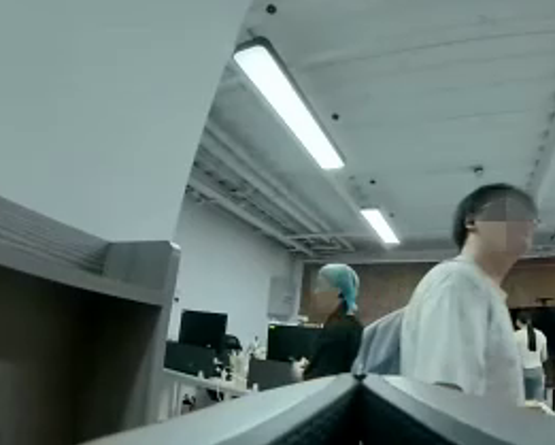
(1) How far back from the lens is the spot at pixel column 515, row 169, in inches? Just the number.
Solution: 99.4
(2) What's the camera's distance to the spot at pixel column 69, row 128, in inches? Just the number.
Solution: 13.5
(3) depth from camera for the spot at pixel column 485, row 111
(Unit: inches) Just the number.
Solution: 78.1
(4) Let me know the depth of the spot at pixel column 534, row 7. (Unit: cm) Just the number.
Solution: 115.1
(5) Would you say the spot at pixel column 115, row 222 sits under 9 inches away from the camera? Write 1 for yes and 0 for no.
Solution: 0
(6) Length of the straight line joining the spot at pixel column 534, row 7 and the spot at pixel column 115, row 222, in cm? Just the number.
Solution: 206.0
